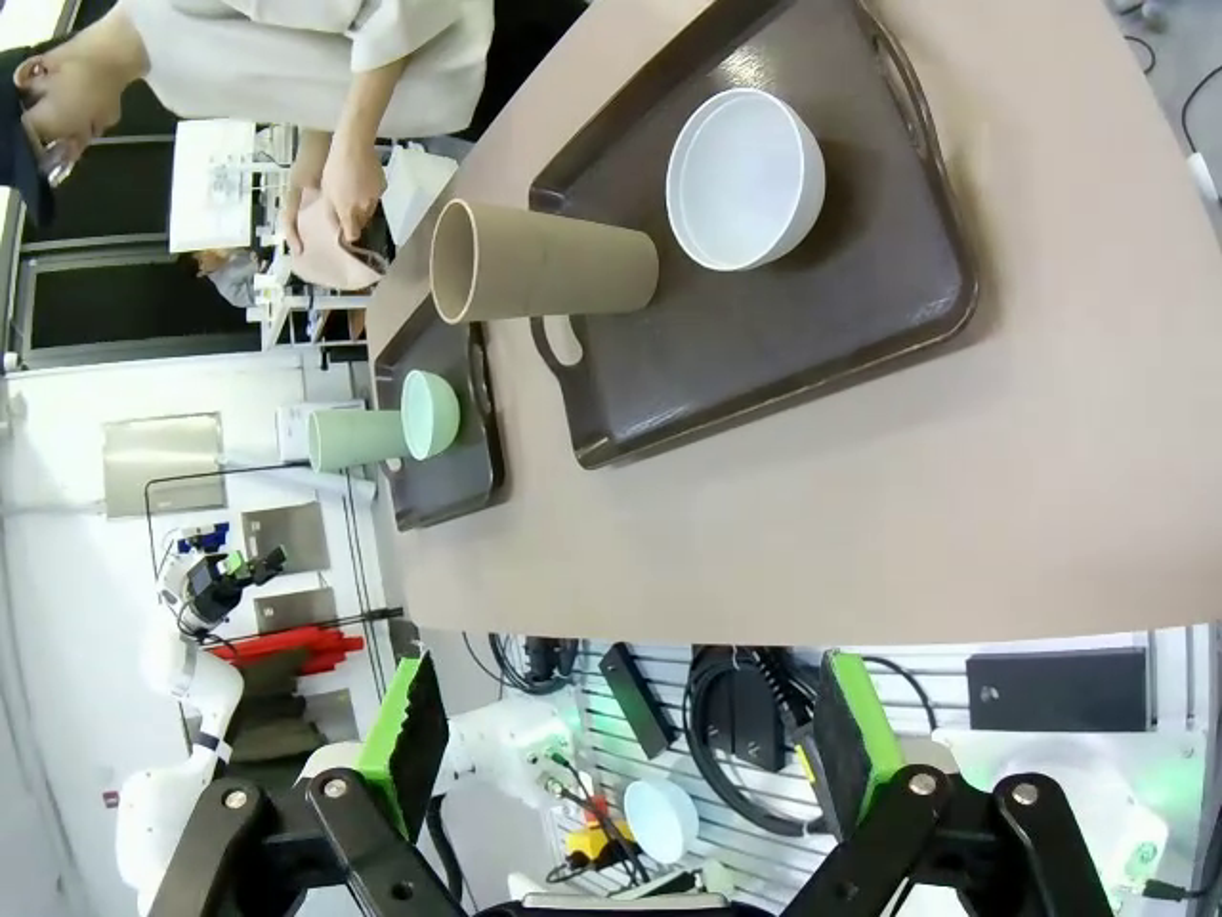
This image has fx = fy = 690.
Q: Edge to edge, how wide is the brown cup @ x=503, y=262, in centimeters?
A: I'd say 7.1 centimeters.
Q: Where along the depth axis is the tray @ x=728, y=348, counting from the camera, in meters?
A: Around 0.483 meters.
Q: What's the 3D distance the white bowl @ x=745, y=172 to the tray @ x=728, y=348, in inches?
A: It's about 4.9 inches.
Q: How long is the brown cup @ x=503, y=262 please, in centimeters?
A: around 17.4 centimeters
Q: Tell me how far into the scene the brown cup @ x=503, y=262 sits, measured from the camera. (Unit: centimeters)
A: Close to 43.7 centimeters.
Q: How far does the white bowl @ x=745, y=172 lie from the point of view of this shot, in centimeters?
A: Maybe 42.7 centimeters.
